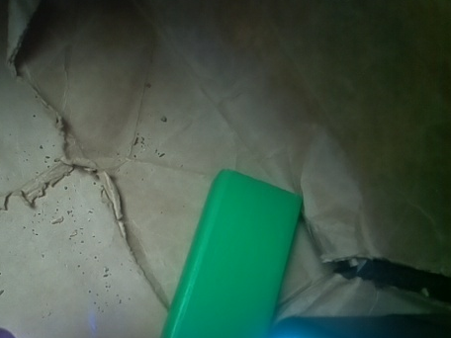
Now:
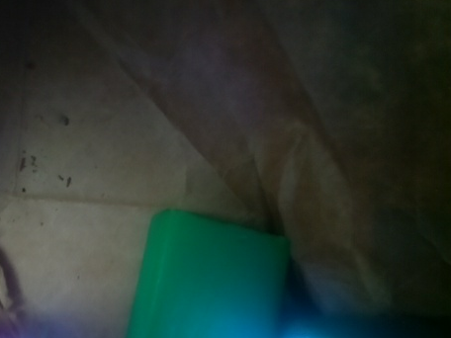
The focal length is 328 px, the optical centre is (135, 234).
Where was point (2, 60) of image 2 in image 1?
[131, 82]
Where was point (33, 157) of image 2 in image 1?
[142, 138]
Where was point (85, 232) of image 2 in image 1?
[169, 186]
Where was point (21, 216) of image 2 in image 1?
[130, 171]
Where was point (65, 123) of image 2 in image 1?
[164, 120]
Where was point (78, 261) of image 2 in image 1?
[162, 203]
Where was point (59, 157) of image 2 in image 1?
[158, 139]
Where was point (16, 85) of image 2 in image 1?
[138, 96]
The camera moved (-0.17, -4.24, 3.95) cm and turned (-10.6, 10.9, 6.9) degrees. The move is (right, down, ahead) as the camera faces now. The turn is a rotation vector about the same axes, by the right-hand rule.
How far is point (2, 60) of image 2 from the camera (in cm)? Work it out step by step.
Same point in image 1: (131, 82)
Lens distortion: too large to triangulate
Depth by eye ~ 8.0 cm
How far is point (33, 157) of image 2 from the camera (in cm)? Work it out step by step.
Same point in image 1: (142, 138)
Lens distortion: small
Without the rotation = (142, 138) rotated by (10.6, -10.9, -6.9) degrees = (60, 69)
Shift in y = 69 - 157 = -88 px
Pixels from centre = 69 - 234 = -165 px
Depth = (focal length * move down - pixels from centre * move ahead) / shift = (328 * (-4.24) - (-165) * 3.95) / (-88) = (-1390.72 - (-651.75)) / (-88) = -738.97 / (-88) = 8.4 cm
